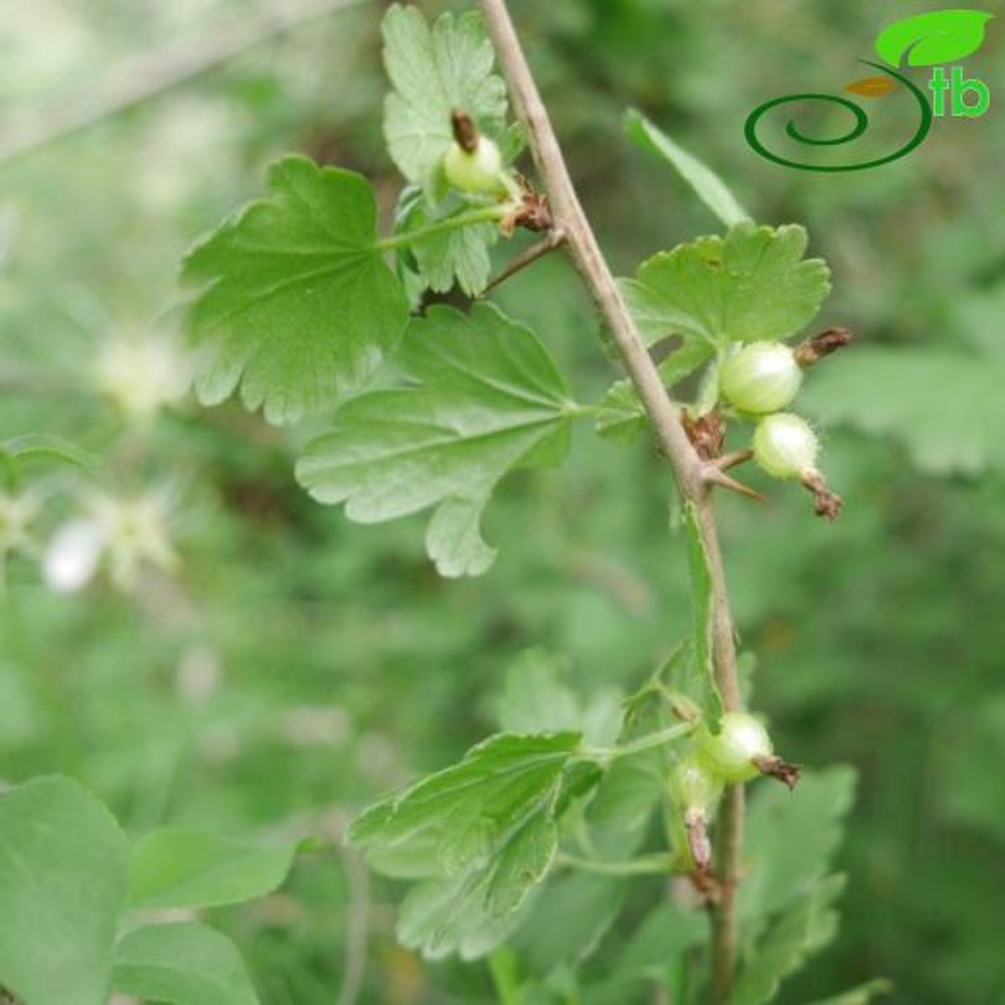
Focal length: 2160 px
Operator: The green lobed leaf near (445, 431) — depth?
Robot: 0.226 m
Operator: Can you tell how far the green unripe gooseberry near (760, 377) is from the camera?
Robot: 0.211 m
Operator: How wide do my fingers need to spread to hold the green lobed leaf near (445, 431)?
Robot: 0.027 m
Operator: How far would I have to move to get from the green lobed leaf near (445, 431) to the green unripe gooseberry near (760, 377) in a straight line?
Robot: 0.035 m
